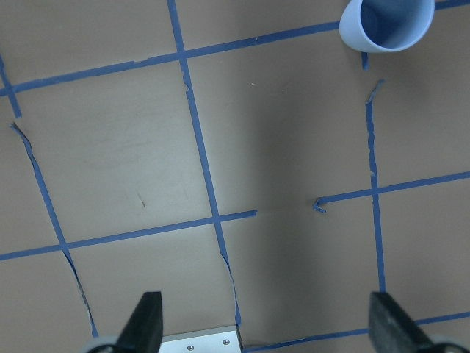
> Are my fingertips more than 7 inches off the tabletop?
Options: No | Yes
Yes
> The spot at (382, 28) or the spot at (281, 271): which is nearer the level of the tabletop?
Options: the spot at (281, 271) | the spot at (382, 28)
the spot at (281, 271)
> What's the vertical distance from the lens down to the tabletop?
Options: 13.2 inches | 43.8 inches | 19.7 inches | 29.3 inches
19.7 inches
